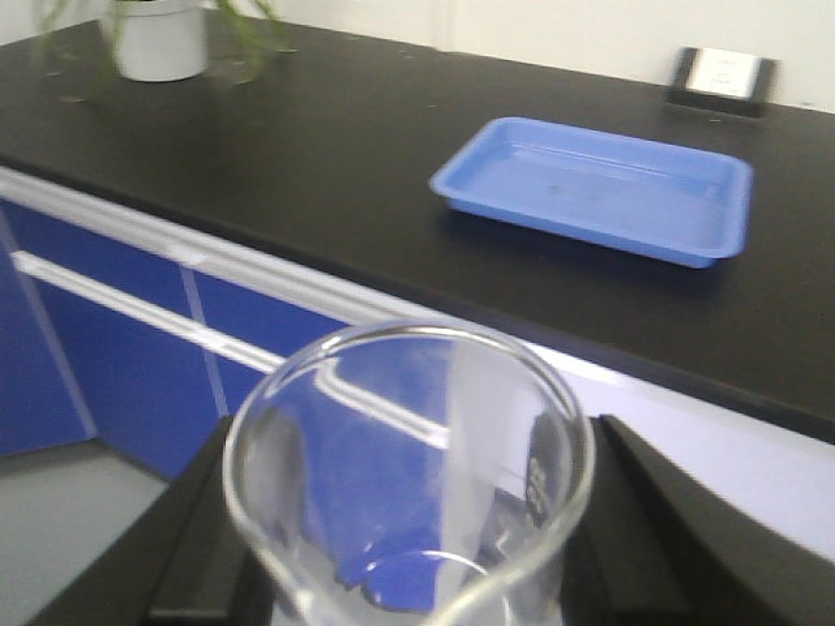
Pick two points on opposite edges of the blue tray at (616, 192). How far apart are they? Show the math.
Real size: about 33.4 cm
Edges: (451, 159), (746, 218)
Size in the image = sqrt((746 - 451)^2 + (218 - 159)^2) = 301 px
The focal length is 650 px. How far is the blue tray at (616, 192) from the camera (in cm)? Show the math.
Distance from the camera = focal length * real size / size in the image = 650 * 33.4 / 301 = 72.1 cm
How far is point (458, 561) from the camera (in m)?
0.120
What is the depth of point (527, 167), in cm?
84.2
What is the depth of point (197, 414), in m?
1.065
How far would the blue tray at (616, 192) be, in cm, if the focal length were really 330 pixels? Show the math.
Distance from the camera = focal length * real size / size in the image = 330 * 33.4 / 301 = 36.6 cm
